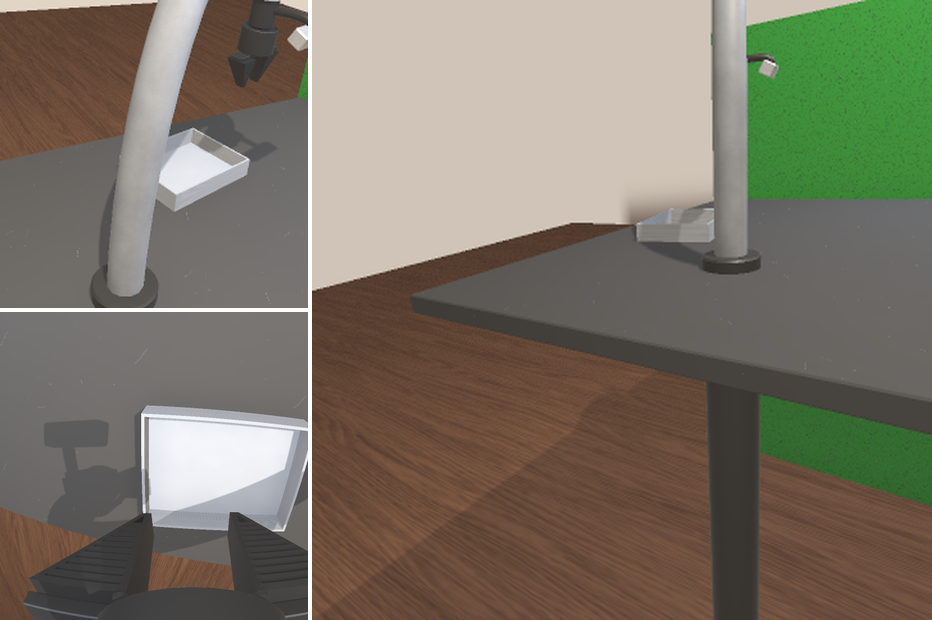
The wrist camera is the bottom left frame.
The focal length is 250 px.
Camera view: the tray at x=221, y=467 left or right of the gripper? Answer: right
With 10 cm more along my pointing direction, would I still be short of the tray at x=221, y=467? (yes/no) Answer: yes
